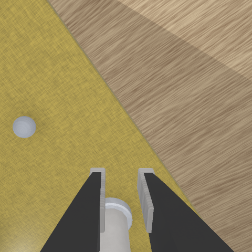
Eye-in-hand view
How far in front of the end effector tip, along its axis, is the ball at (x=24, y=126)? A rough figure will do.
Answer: 9 inches
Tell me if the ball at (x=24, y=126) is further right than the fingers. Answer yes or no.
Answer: no
